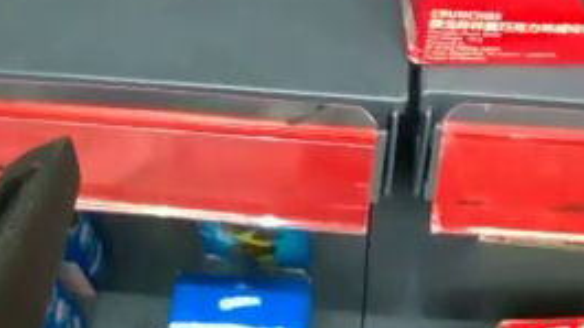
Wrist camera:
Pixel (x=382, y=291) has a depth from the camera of 628 millimetres.
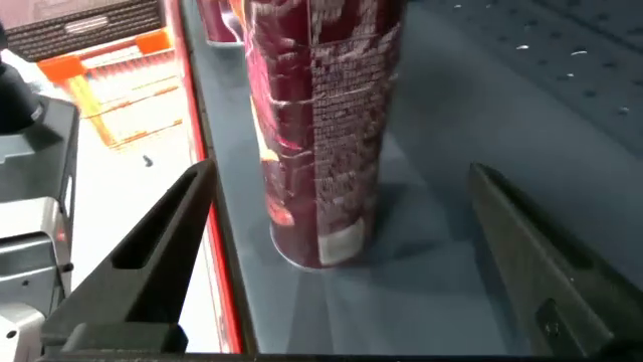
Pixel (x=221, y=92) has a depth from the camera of 349 millimetres.
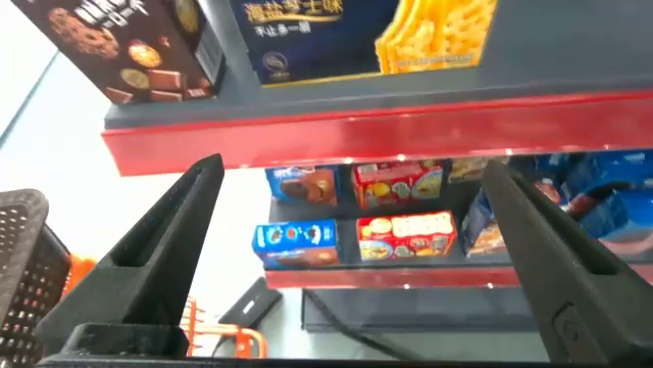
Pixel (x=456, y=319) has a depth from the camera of 889 millimetres.
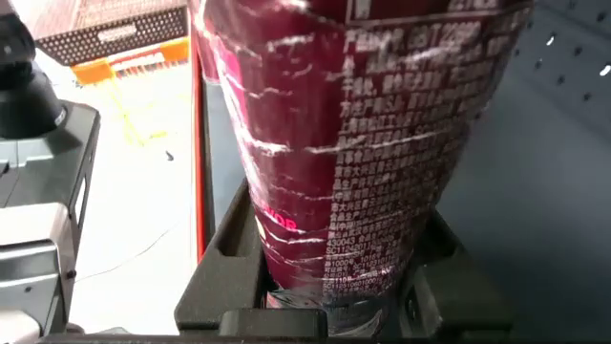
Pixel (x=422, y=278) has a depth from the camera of 79 millimetres.
